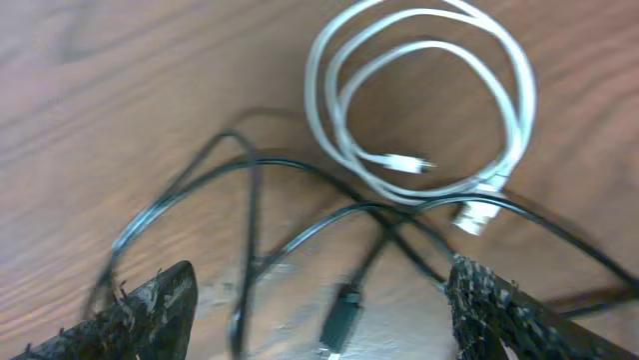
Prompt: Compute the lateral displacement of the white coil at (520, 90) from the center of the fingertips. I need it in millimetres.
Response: 116 to the right

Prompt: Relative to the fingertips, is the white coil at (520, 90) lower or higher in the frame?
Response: higher

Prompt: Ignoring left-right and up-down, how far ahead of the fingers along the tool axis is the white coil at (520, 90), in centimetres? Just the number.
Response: 11.7

